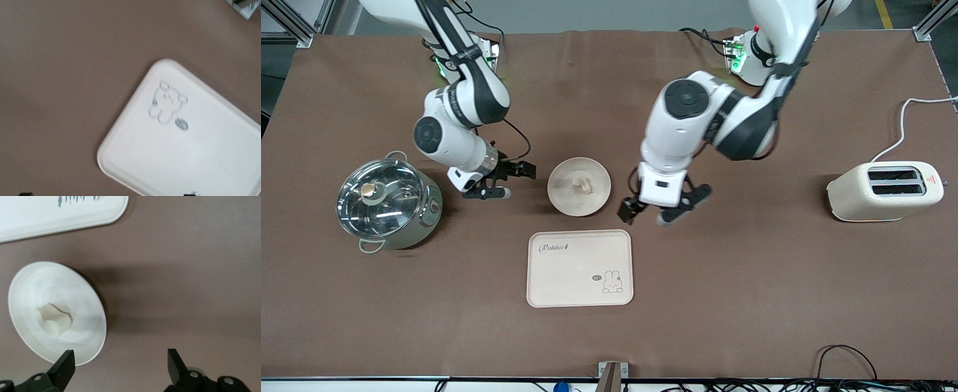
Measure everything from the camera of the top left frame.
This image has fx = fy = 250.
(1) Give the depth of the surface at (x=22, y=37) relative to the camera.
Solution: It's about 38 cm away.
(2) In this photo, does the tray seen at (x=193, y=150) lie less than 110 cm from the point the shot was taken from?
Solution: Yep
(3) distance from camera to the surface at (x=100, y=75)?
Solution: About 41 cm.
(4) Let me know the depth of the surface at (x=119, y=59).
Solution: Maybe 42 cm.
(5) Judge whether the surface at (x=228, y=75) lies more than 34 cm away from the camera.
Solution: Yep
